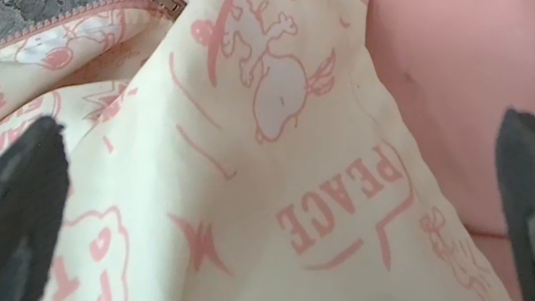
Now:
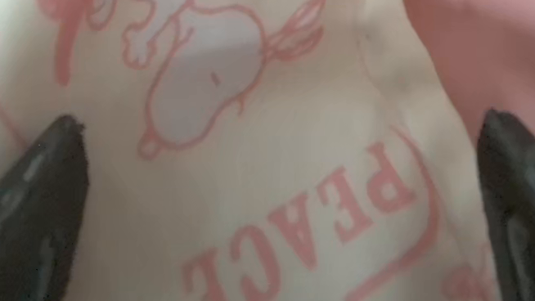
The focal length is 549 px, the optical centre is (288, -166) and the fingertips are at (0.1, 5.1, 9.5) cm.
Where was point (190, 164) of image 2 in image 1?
[276, 152]
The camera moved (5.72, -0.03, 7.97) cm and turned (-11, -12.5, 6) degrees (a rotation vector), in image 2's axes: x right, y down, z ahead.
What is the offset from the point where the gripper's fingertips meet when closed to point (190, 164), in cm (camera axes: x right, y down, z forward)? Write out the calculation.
In image 1: (276, 152)
Lens distortion: small
Without the rotation = (276, 152) rotated by (11, 12.5, -6) degrees = (419, 23)
Disparity in x = 419 - 190 = 229 px
Pixels from centre = 419 - 288 = 131 px
Depth = (focal length * move right - pixels from centre * move ahead) / disparity = (549 * 5.72 - 131 * 7.97) / 229 = (3140.28 - 1044.07) / 229 = 2096.21 / 229 = 9.2 cm
Right of the camera ~ -1.6 cm
Down from the camera ~ 5.1 cm
From the fingertips = (right, down, depth) - fingertips = (-1.6, 5.1, 9.2) - (0.1, 5.1, 9.5) = (-1.7, 0.0, -0.3) cm
Between the fingers? yes
